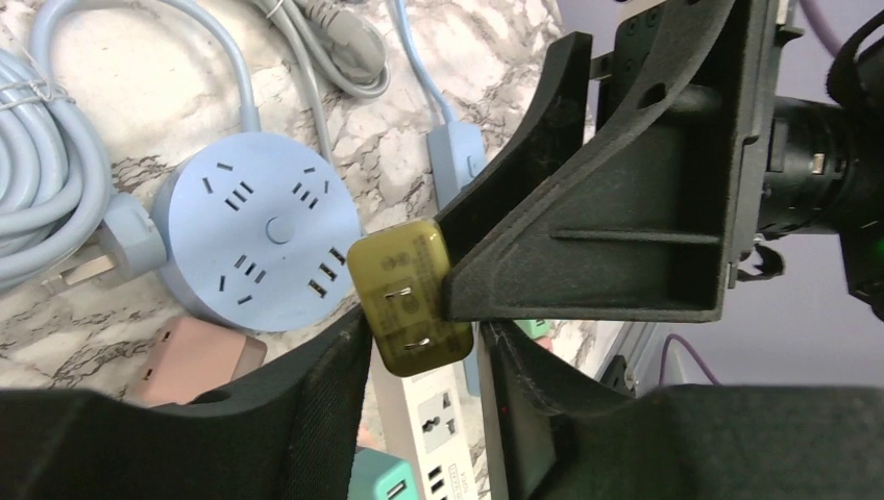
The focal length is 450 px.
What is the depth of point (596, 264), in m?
0.13
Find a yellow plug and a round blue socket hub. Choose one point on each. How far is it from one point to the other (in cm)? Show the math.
Yellow plug: pixel (397, 259), depth ≈ 12.2 cm
Round blue socket hub: pixel (255, 218), depth ≈ 23.3 cm
Difference in the image plane ≈ 8.8 cm
Depth difference = 23.3 - 12.2 = 11.1 cm
Straight-line distance = √(difference in the image plane² + depth difference²) = √(8.8² + 11.1²) = 14.2 cm
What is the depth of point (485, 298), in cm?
12.1
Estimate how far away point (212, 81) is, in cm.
25.3
